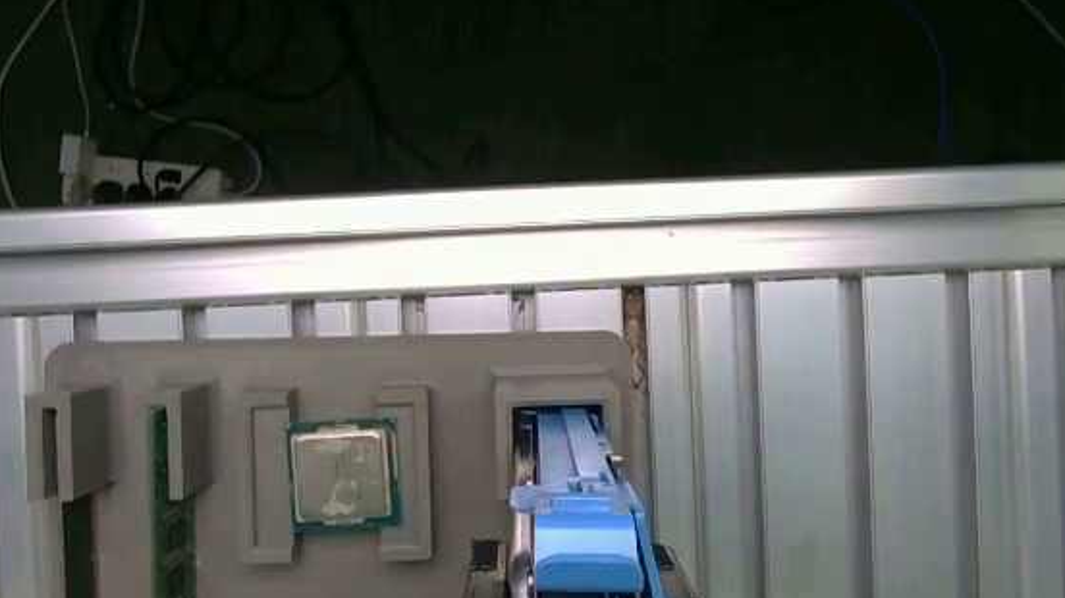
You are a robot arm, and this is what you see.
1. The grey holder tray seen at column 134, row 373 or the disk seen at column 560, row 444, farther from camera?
grey holder tray
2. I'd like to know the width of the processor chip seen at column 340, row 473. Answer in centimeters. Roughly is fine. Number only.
4
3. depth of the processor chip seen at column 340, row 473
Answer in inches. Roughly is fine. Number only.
10
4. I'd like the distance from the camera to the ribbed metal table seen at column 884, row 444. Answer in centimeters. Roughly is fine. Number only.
28
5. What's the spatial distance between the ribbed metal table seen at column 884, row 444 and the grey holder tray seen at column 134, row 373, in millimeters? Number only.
271
